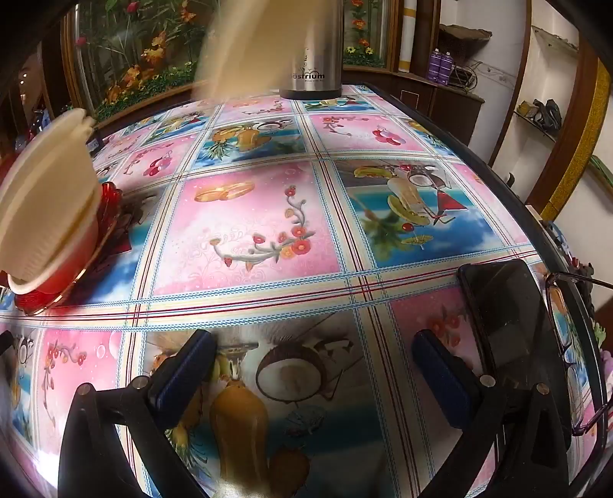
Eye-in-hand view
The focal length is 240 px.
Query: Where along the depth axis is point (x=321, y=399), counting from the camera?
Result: 0.098 m
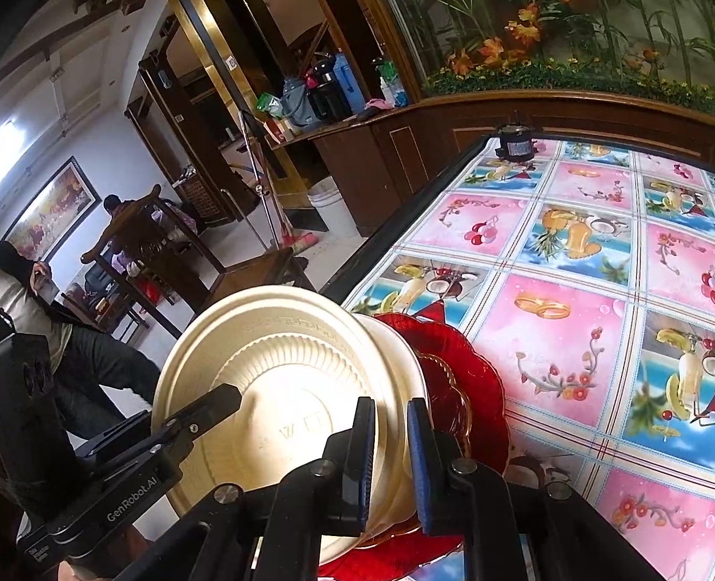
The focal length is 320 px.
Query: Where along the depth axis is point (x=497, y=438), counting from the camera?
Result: 0.154 m
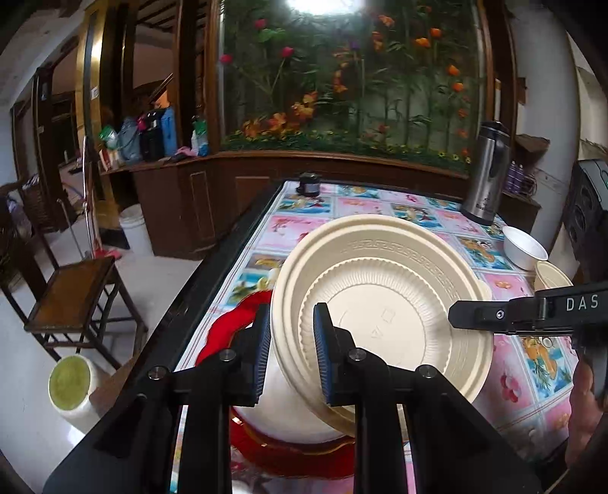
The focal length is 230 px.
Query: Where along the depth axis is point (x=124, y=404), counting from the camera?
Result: 0.047 m
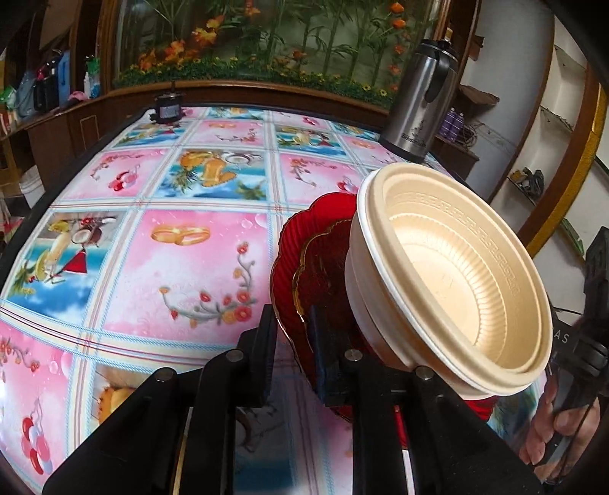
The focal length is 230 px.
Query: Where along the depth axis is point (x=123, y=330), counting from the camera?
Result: 0.122 m
